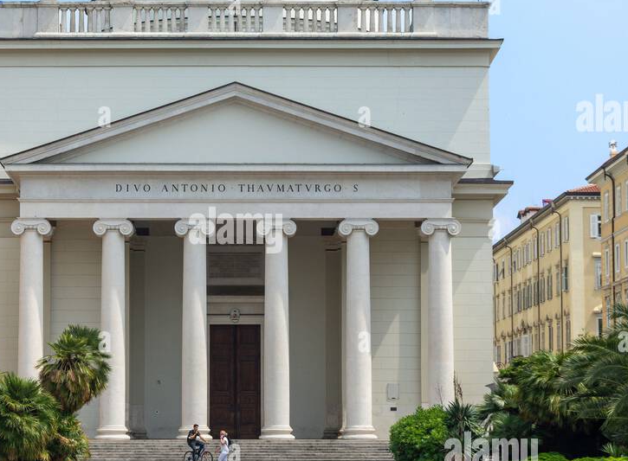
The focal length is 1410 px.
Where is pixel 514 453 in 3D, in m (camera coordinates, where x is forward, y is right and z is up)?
(31.17, 4.40, -4.92)

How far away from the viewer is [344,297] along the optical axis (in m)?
47.1

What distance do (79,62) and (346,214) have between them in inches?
437

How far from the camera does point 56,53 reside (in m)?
48.3

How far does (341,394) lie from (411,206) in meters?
7.26

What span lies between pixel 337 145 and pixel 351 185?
1350mm

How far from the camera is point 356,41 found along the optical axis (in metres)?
48.5

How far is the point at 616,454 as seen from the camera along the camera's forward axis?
31.2 meters

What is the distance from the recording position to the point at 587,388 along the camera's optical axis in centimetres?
2879

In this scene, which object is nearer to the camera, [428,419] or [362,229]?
[428,419]

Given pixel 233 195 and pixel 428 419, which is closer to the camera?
pixel 428 419

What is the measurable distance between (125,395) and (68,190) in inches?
270

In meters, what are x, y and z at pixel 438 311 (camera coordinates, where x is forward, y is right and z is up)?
(45.17, 3.97, -2.60)

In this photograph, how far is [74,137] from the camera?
145 feet

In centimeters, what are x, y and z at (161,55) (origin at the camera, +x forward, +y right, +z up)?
(4860, -526, 604)

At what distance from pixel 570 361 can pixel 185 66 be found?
22.9 meters

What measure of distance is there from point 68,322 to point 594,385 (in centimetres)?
2311

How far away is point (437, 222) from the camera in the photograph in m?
45.2

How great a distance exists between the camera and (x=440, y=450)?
3006 centimetres

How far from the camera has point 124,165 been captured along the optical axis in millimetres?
44250

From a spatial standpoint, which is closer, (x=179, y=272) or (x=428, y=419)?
(x=428, y=419)
